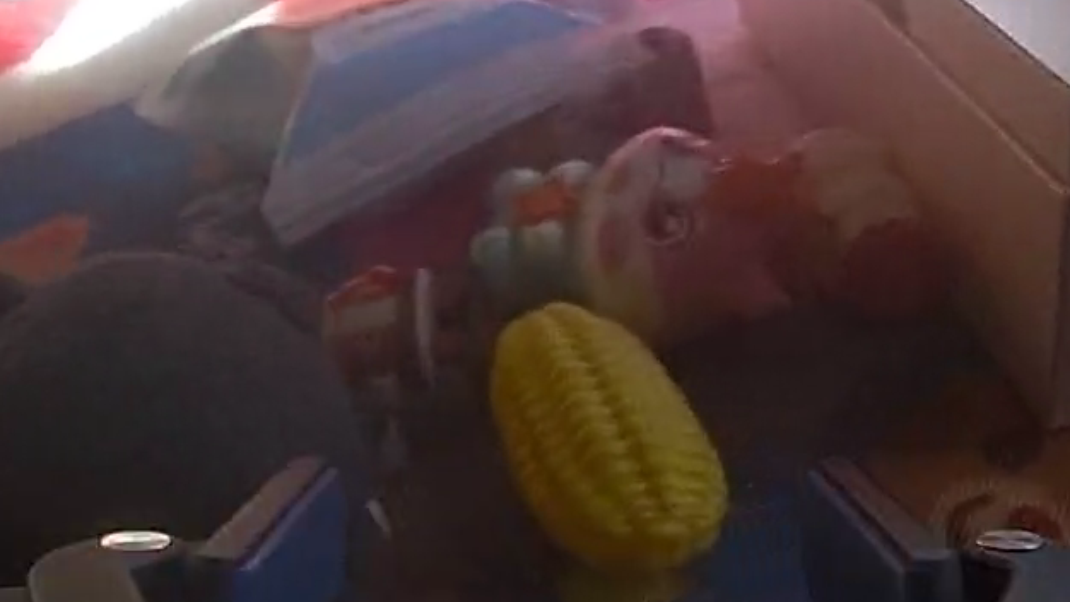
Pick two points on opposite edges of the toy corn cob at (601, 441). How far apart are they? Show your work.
True size ~ 3.2 cm
Endpoints: (518, 493), (681, 392)
Size in pixels = sqrt((681 - 518)**2 + (493 - 392)**2) = 192 px
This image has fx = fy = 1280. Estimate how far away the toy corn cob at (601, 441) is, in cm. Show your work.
Distance = focal length * true size / size in pixels = 1280 * 3.2 / 192 = 21.3 cm
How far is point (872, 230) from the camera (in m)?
0.25
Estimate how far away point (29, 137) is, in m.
0.40
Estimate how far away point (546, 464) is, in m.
0.21
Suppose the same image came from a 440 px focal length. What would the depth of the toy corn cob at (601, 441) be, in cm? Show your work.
Distance = focal length * true size / size in pixels = 440 * 3.2 / 192 = 7.3 cm
